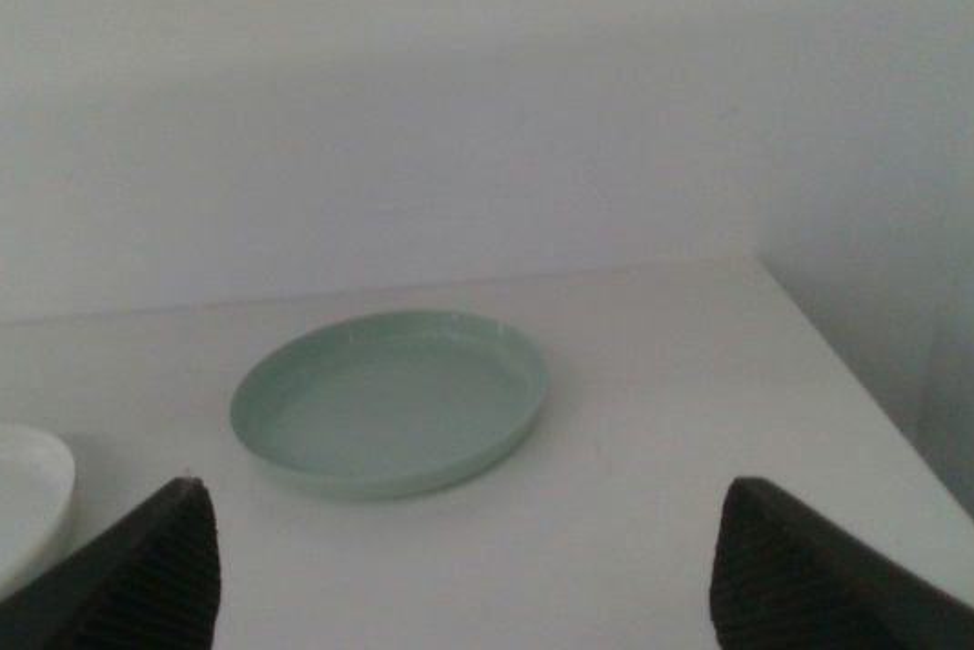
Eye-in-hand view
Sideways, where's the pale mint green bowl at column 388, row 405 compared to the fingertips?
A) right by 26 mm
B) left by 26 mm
B
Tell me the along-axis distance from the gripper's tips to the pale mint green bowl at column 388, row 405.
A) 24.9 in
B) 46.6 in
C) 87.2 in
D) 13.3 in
D
